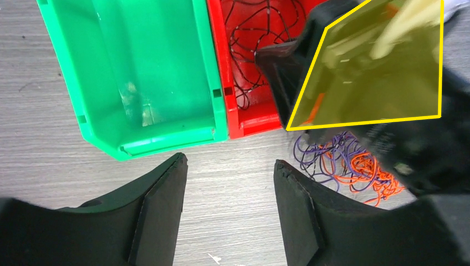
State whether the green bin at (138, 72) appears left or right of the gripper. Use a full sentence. Aligning the TCP with the green bin at (138, 72) requires a shift to the left.
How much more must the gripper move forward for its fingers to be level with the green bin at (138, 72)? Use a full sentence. The along-axis distance from the fingertips to the green bin at (138, 72) works out to 138 millimetres.
